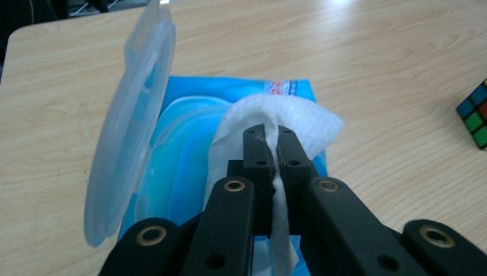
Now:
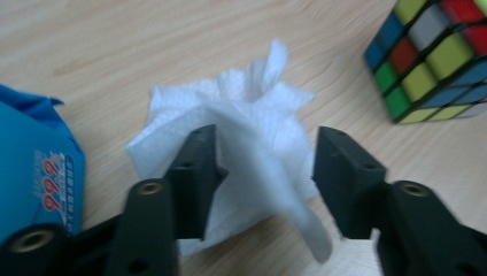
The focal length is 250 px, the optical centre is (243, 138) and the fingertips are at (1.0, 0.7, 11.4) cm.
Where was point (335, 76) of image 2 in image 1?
[438, 117]
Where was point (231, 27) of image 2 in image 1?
[368, 81]
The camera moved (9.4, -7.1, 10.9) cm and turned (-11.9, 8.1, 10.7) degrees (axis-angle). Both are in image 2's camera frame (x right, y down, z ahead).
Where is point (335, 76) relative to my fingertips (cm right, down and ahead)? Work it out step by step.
In image 1: (438, 117)
Lens distortion: small
With the camera's turn undone = (438, 117) rotated by (11.9, -8.1, -10.7) degrees = (383, 36)
Parallax in x = 383 - 335 = 48 px
Pixels from centre = 383 - 243 = 140 px
Depth = (focal length · move right - pixels from centre · move ahead) / parallax = (250 · 9.4 - 140 · 10.9) / 48 = (2350 - 1526) / 48 = 824 / 48 = 17.2 cm
Right of the camera = (x - centre x) · depth / focal length = (335 - 243) · 17.2 / 250 = 6.3 cm
Down from the camera = (y - centre y) · depth / focal length = (76 - 138) · 17.2 / 250 = -4.3 cm
From the fingertips = (right, down, depth) - fingertips = (6.3, -4.3, 17.2) - (1.0, 0.7, 11.4) = (5.3, -5.0, 5.8) cm
Would closing now pinch that exact spot? no
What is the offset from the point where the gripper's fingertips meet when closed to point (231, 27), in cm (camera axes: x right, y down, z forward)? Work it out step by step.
In image 1: (368, 81)
Lens distortion: small
With the camera's turn undone = (368, 81) rotated by (11.9, -8.1, -10.7) degrees = (317, 8)
Parallax in x = 317 - 231 = 86 px
Pixels from centre = 317 - 243 = 74 px
Depth = (focal length · move right - pixels from centre · move ahead) / parallax = (250 · 9.4 - 74 · 10.9) / 86 = (2350 - 806.6) / 86 = 1543.4 / 86 = 17.9 cm
Right of the camera = (x - centre x) · depth / focal length = (231 - 243) · 17.9 / 250 = -0.9 cm
Down from the camera = (y - centre y) · depth / focal length = (27 - 138) · 17.9 / 250 = -7.9 cm
From the fingertips = (right, down, depth) - fingertips = (-0.9, -7.9, 17.9) - (1.0, 0.7, 11.4) = (-1.9, -8.6, 6.5) cm
Would closing now pinch that exact spot? no
